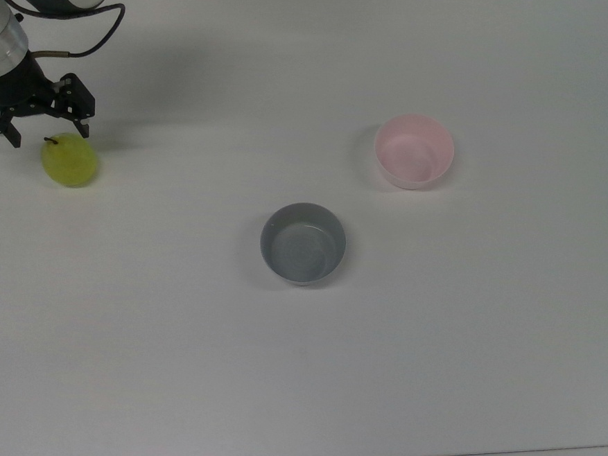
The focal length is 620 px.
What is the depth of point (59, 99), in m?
0.801
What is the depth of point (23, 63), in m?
0.710
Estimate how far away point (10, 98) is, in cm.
72.5
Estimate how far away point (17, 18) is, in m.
0.707
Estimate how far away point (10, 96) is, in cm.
72.2
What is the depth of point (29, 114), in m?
0.792
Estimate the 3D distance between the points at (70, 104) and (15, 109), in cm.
6.9
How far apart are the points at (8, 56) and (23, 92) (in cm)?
6.0
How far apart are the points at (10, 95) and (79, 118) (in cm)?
10.1
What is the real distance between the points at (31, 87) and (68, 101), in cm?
7.9
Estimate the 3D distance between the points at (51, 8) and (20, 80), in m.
0.143
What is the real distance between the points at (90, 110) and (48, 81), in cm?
6.1
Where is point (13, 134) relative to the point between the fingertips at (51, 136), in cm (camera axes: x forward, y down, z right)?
-2.1, 0.0, -4.2
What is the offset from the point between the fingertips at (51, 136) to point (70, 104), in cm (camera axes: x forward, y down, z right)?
-3.8, -3.7, 4.2
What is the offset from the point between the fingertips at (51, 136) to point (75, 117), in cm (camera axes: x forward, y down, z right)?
-4.5, -1.9, 5.1
